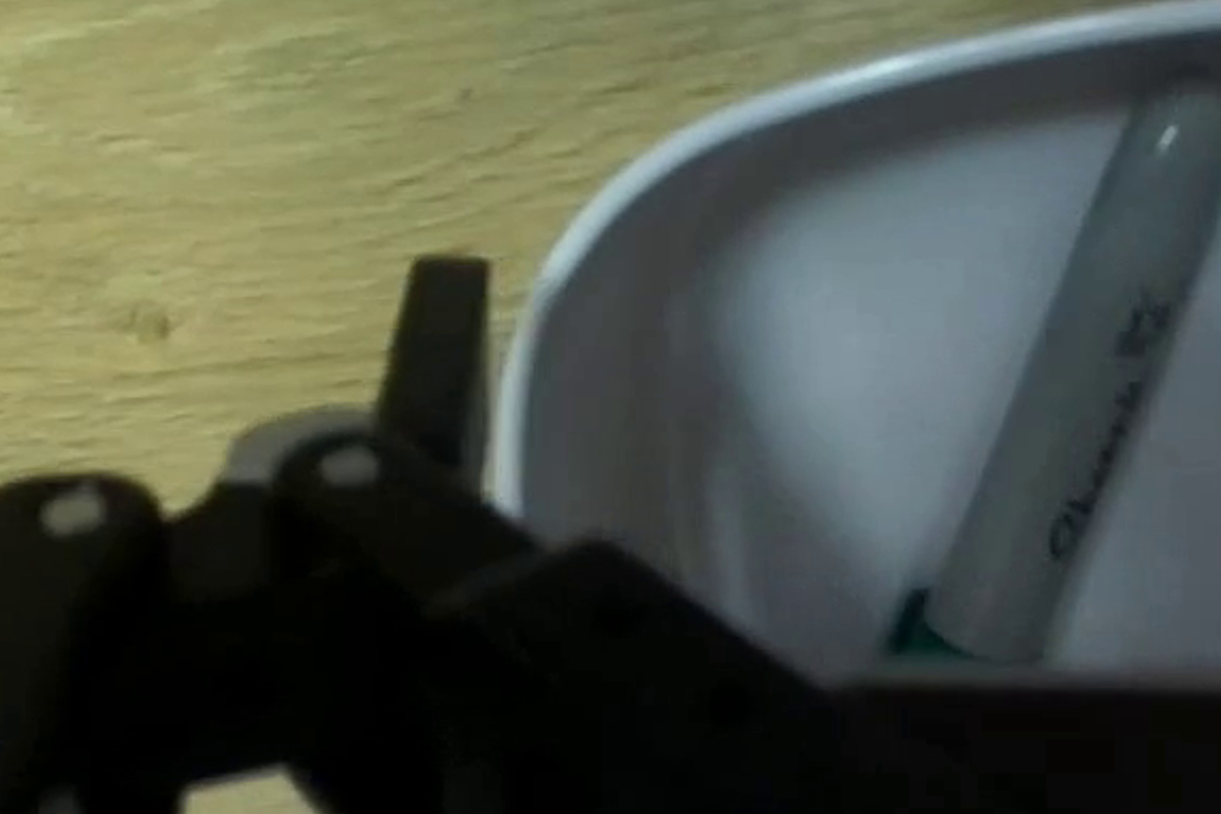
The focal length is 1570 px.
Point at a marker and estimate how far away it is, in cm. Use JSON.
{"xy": [1102, 366], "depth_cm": 22.1}
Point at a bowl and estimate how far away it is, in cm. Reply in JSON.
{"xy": [844, 306], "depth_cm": 23.3}
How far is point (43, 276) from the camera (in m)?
0.275
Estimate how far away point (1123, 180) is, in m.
0.216
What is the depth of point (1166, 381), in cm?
22.7
